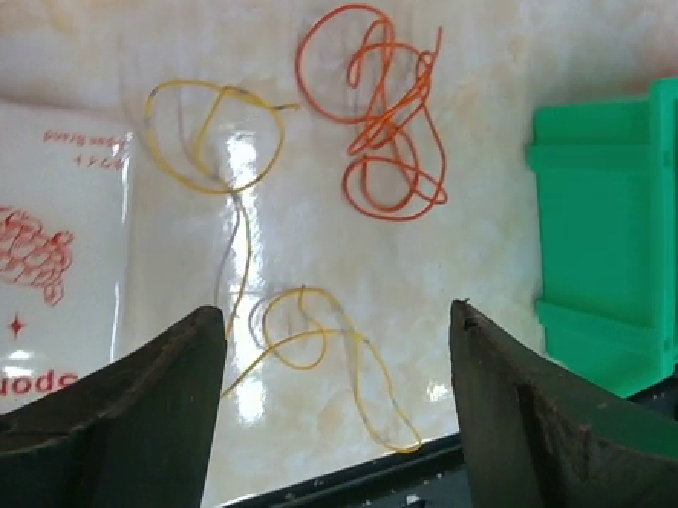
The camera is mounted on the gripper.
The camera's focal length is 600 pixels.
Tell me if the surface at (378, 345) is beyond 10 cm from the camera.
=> Yes.
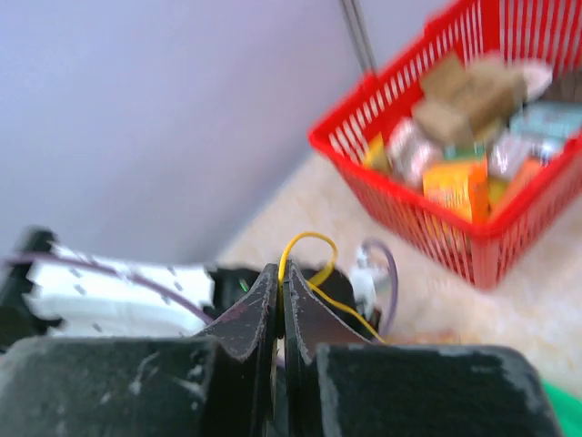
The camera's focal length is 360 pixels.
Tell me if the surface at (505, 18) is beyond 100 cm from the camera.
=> No.
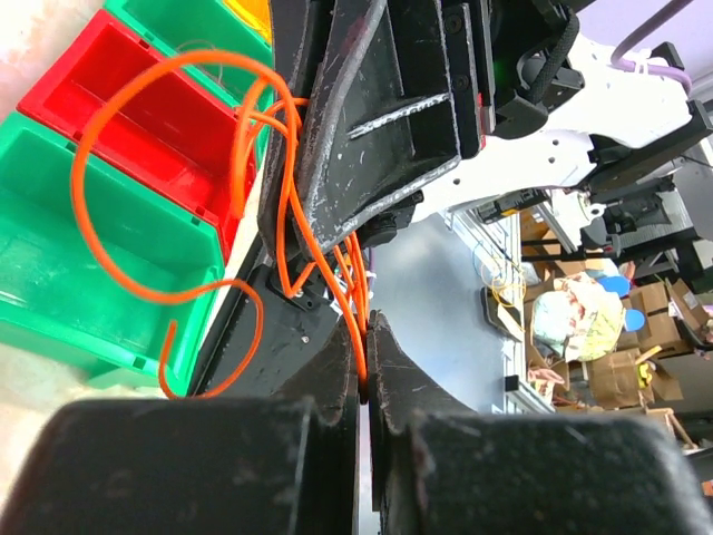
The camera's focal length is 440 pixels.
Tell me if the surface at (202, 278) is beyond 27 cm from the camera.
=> Yes.
